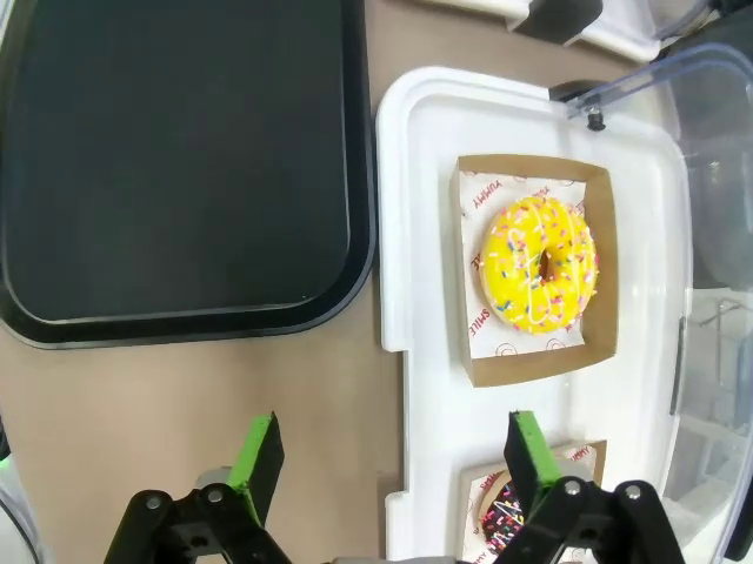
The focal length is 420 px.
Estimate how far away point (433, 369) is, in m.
0.275
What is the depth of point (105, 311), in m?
0.226
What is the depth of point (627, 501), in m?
0.079
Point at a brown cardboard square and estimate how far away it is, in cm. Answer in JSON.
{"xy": [498, 370], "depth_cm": 27.0}
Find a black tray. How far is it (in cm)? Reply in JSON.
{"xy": [186, 176], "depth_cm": 23.4}
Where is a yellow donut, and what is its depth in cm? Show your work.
Pixel: (537, 228)
Edges: (538, 196), (538, 333)
Size in the image = 333 - 196 = 137 px
Real size ≈ 8.9 cm
Depth = focal length × real size / size in the image = 420 × 8.9 / 137 = 27.3 cm
